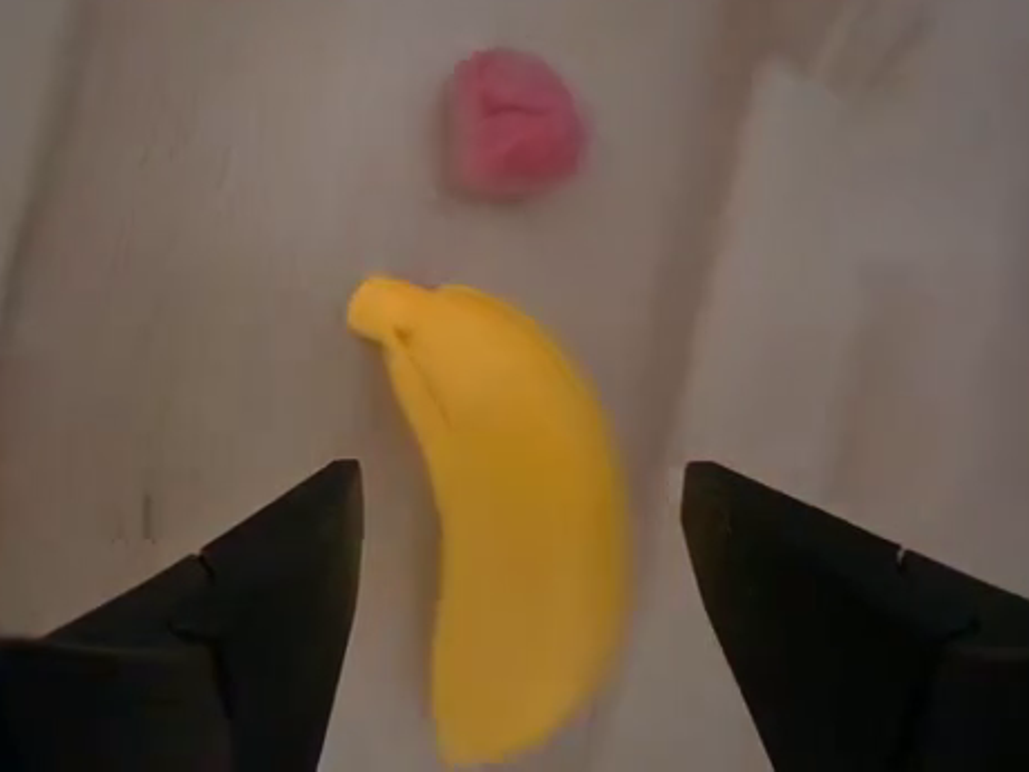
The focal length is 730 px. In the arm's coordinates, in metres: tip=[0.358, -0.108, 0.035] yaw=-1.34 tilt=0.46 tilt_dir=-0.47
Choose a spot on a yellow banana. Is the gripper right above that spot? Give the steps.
Yellow banana: at (508, 504)
Where the gripper would land: (475, 480)
Error right in the picture ~ 0.006 m
Error up in the picture ~ -0.005 m
Picture right, in the arm's axes = (cos(yaw), sin(yaw)) = (cos(-1.34), sin(-1.34)) = (0.229, -0.973)
Picture up, in the arm's axes = (-sin(yaw), cos(yaw)) = (0.973, 0.229)
Move = error right * picture right + error up * picture up = 0.006 * (0.229, -0.973) + (-0.005) * (0.973, 0.229) = (-0.003, -0.007) m
Goal = tip + move = (0.358, -0.108) + (-0.003, -0.007) = (0.355, -0.115) m
Length of the move = sqrt((-0.003)**2 + (-0.007)**2) = 0.008 m
Lined up (within 0.02 m)? 0.008 < 0.02, so yes
